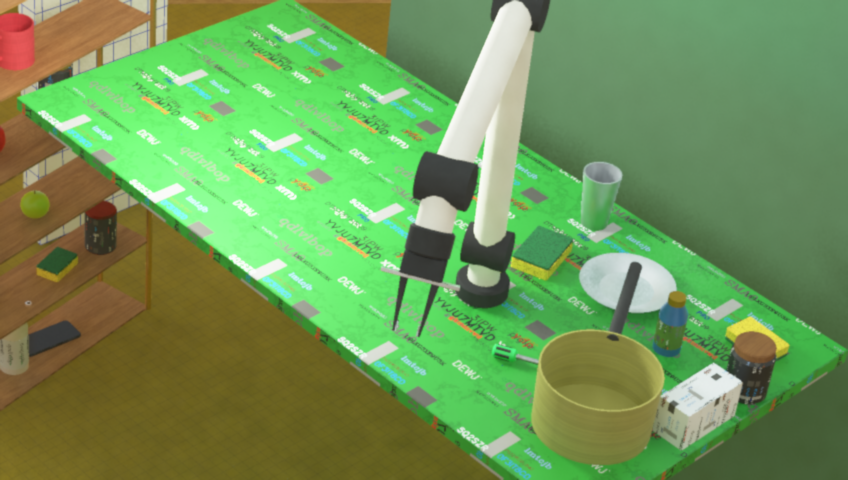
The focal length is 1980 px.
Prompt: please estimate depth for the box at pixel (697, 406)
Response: Approx. 3.15 m

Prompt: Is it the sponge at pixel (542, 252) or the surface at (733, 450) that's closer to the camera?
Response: The sponge at pixel (542, 252)

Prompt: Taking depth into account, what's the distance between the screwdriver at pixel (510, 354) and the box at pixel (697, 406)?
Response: Approx. 0.33 m

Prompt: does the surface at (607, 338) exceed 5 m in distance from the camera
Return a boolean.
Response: False

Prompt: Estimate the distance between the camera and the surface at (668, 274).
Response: Approx. 3.52 m

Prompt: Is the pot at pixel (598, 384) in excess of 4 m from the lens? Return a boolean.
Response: False

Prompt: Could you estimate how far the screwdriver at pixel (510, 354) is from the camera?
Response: Approx. 3.29 m

